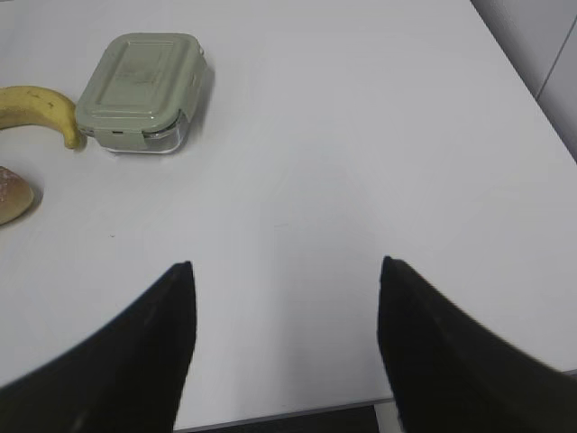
**Question:** If the image is split into two equal columns numbered 0 and 1 from the right, which holds the bread located at (16, 196), column 1 or column 0?
**Answer:** column 1

**Question:** From the camera's view, which way should the gripper move to reach the bread located at (16, 196): right or left?
**Answer:** left

**Question:** Measuring x from the photo's centre, increasing to the left, is the banana located at (24, 104)'s horizontal error negative or positive?
**Answer:** positive

**Question:** Sweeping upward from the bottom border of the picture, would the bread located at (16, 196) be reached after the banana located at (24, 104)?
**Answer:** no

**Question:** Suppose the picture is drawn on a screen starting at its top row. Which shows up first, the banana located at (24, 104) or the bread located at (16, 196)?
**Answer:** the banana

**Question:** If the gripper and the banana located at (24, 104) were listed in the camera's left-to-right order, would the banana located at (24, 104) come first?
**Answer:** yes

